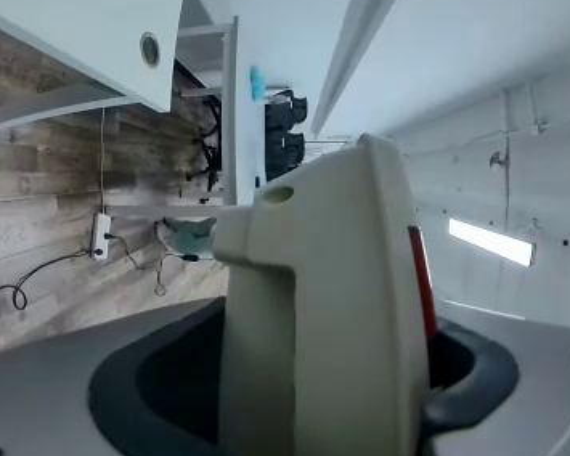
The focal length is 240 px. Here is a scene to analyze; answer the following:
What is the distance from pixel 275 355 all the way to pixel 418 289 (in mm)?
55

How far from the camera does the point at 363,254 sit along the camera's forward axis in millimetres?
72

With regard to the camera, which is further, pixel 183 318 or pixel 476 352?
pixel 183 318

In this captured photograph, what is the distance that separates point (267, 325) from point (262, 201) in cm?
4.7

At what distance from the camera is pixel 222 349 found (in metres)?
0.099

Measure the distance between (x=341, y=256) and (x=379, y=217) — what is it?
0.056ft

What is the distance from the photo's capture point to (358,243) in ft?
0.240

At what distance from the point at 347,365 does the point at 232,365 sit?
5.0 cm

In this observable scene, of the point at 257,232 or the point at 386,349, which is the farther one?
the point at 257,232

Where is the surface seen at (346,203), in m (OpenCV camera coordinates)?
(0.020, -0.008, 0.077)

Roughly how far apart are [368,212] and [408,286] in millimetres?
26

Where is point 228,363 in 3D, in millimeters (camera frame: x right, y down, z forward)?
(-23, 56, 96)

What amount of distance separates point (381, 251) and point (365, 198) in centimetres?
1.8

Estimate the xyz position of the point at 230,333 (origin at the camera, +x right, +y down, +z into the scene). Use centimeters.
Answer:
(-2.2, 4.3, 9.8)

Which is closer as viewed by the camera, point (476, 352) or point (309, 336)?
point (476, 352)

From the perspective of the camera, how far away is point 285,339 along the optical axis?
0.285 ft

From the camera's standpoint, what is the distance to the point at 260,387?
0.088 metres

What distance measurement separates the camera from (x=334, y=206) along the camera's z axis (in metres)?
0.079

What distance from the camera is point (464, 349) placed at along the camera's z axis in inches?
2.28

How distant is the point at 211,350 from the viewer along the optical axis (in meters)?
0.095

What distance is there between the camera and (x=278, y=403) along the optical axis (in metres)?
0.084
